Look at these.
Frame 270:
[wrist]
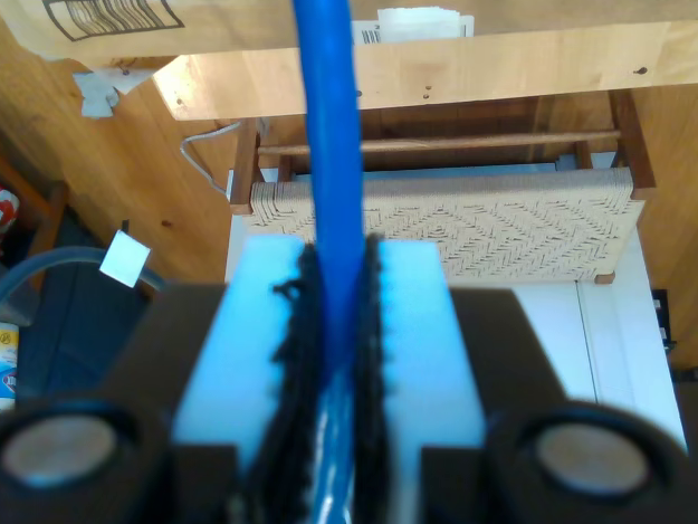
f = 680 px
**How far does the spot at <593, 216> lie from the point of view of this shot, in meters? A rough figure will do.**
1.4 metres or so.

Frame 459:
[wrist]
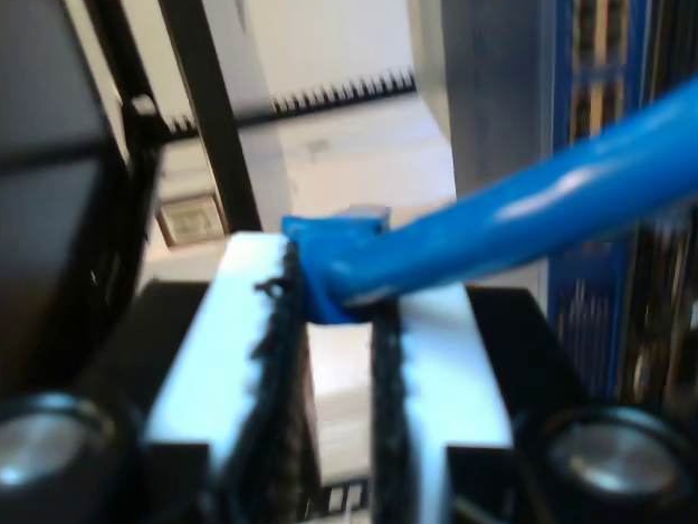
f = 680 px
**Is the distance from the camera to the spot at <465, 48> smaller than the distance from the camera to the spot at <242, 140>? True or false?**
False

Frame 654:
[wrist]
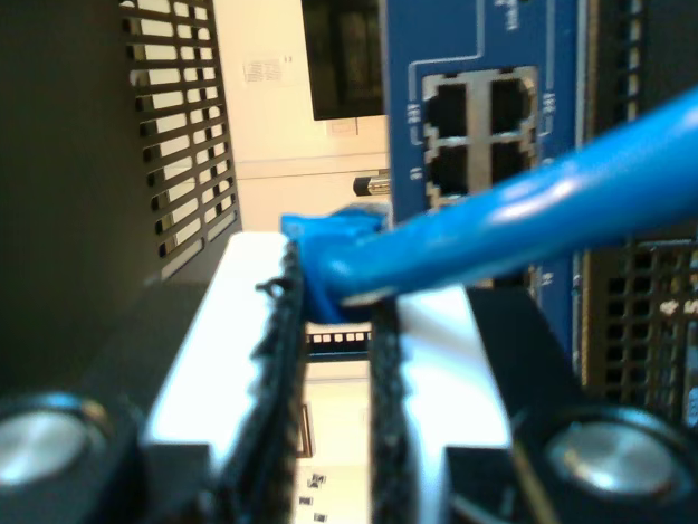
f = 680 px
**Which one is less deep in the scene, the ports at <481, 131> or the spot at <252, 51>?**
That's the ports at <481, 131>.

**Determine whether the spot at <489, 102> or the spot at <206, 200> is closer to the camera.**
The spot at <489, 102>.

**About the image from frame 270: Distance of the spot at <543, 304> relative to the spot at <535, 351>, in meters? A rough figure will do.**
Estimated: 1.6 metres.

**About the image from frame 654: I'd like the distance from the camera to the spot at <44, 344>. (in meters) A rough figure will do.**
0.3 metres.

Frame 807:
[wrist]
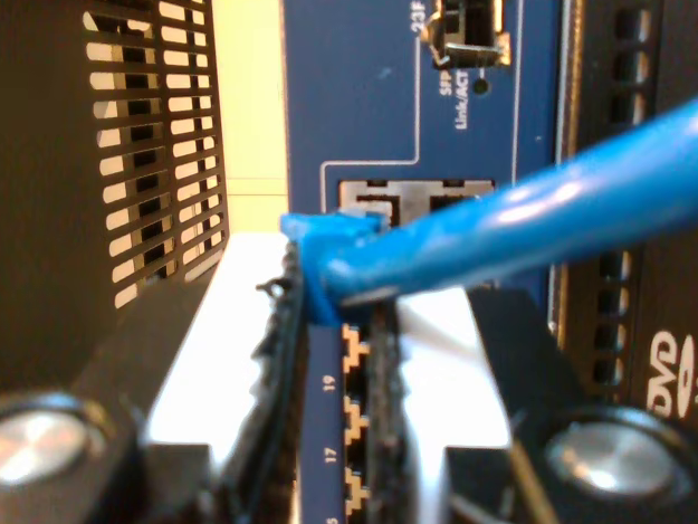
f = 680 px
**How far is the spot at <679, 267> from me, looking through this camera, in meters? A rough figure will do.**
About 0.1 metres from the camera.

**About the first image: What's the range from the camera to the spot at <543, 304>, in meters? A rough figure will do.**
1.6 metres, roughly.

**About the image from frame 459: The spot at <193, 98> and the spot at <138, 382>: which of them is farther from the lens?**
Farther: the spot at <193, 98>

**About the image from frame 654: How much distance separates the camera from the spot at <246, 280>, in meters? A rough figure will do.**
Roughly 0.1 metres.

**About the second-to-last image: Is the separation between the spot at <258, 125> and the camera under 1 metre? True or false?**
False

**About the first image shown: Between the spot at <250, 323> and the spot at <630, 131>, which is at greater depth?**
It would be the spot at <630, 131>.

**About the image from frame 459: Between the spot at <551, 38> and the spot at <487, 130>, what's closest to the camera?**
Should be the spot at <551, 38>.

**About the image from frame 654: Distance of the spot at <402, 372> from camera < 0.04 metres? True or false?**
False

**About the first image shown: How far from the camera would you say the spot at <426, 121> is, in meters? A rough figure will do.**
I'd say 1.6 metres.

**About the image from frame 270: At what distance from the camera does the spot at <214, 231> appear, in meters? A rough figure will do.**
Roughly 2.1 metres.

